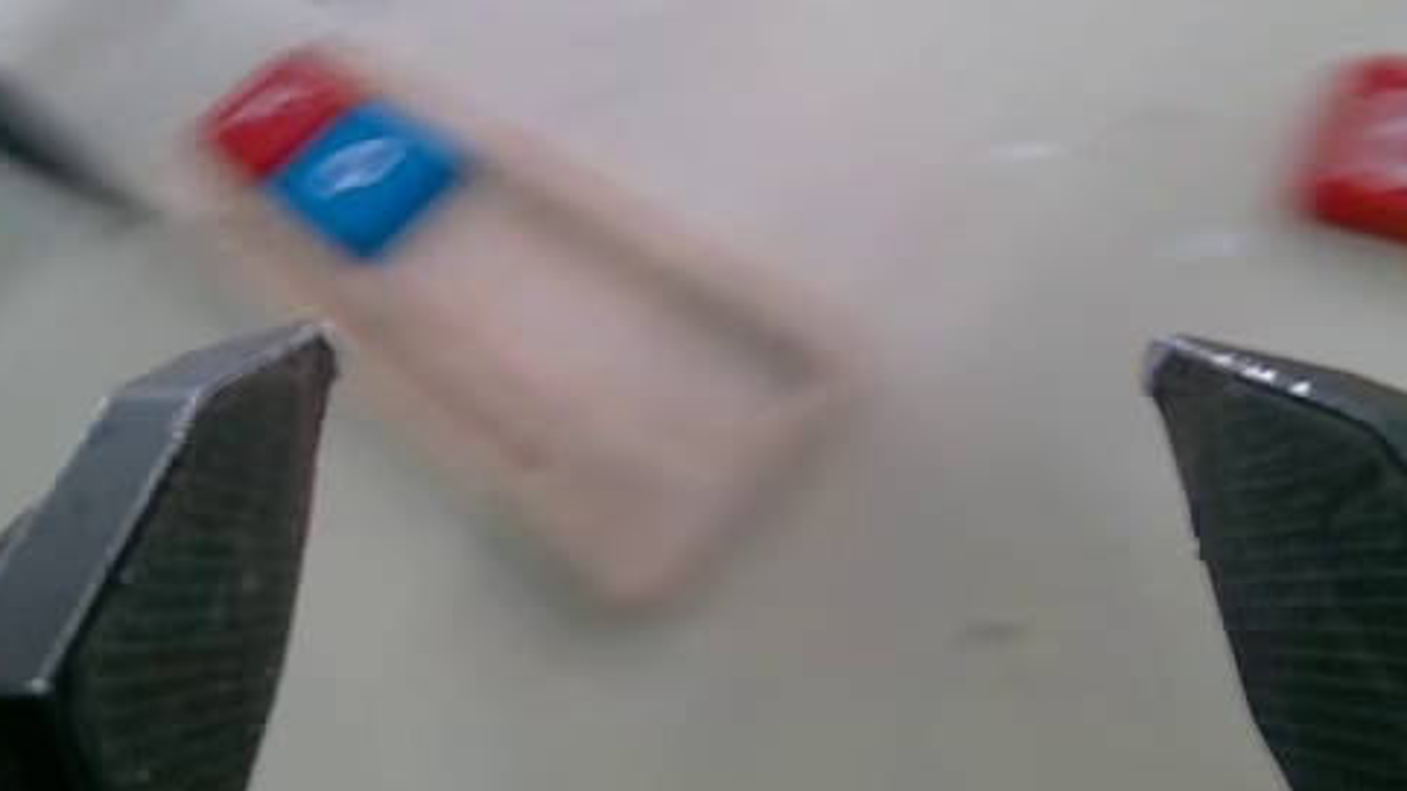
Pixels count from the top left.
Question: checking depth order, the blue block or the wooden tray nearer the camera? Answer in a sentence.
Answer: Of the wooden tray and the blue block, the one nearer the lens is the wooden tray.

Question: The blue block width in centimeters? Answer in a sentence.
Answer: The blue block has a width of 3.1 cm.

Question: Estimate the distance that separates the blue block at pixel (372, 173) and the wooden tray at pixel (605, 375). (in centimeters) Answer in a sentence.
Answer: The vector from the blue block at pixel (372, 173) to the wooden tray at pixel (605, 375) has a length of 7.1 cm.

